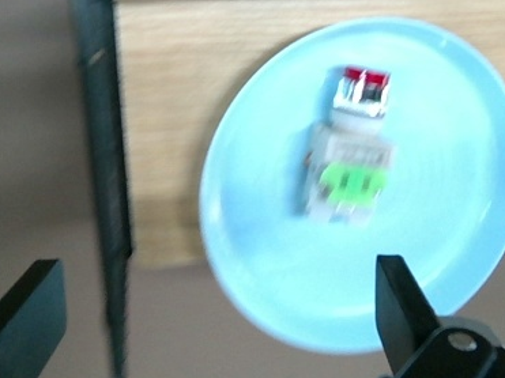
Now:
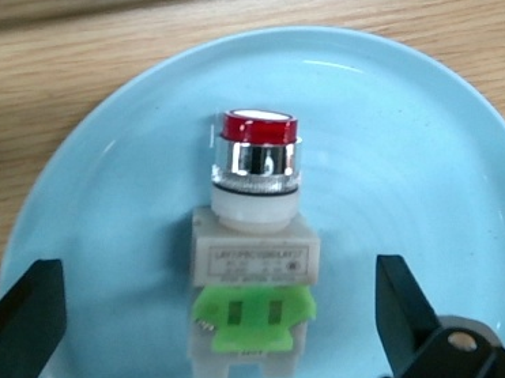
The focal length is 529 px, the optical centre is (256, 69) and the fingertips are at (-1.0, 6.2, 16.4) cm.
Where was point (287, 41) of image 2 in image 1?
[385, 27]
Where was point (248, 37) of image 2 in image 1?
[366, 21]
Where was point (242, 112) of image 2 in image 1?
[356, 66]
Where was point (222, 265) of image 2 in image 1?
[342, 153]
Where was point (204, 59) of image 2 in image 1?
[336, 32]
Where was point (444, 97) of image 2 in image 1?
[473, 73]
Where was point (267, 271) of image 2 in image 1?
[366, 159]
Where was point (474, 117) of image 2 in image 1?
[489, 89]
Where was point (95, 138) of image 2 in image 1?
[269, 72]
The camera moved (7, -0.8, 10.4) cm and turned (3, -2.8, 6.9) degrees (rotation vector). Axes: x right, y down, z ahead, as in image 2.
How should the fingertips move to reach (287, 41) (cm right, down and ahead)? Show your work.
In image 1: (385, 27)
Lens distortion: small
With the camera's turn undone = (385, 27) rotated by (-3, 2.8, -6.9) degrees = (408, 37)
Shift in x = 408 − 287 = 121 px
Pixels from centre = 408 − 256 = 152 px
Depth = (focal length × move right − pixels from centre × move ahead) / shift = (529 × 7 − 152 × 10.4) / 121 = (3703 − 1580.8) / 121 = 2122.2 / 121 = 17.5 cm
Right of the camera = (x − centre x) × depth / focal length = (287 − 256) × 17.5 / 529 = 1.0 cm
Down from the camera = (y − centre y) × depth / focal length = (41 − 69) × 17.5 / 529 = -0.9 cm
Offset = (right, down, depth) − fingertips = (1.0, -0.9, 17.5) − (-1.0, 6.2, 16.4) = (2.0, -7.1, 1.1) cm
Between the fingers? no
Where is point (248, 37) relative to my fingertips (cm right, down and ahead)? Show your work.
In image 1: (366, 21)
Lens distortion: small
With the camera's turn undone = (366, 21) rotated by (-3, 2.8, -6.9) degrees = (388, 34)
Shift in x = 388 − 248 = 140 px
Pixels from centre = 388 − 256 = 132 px
Depth = (focal length × move right − pixels from centre × move ahead) / shift = (529 × 7 − 132 × 10.4) / 140 = (3703 − 1372.8) / 140 = 2330.2 / 140 = 16.6 cm
Right of the camera = (x − centre x) × depth / focal length = (248 − 256) × 16.6 / 529 = -0.3 cm
Down from the camera = (y − centre y) × depth / focal length = (37 − 69) × 16.6 / 529 = -1.0 cm
Offset = (right, down, depth) − fingertips = (-0.3, -1.0, 16.6) − (-1.0, 6.2, 16.4) = (0.7, -7.2, 0.2) cm
Between the fingers? no
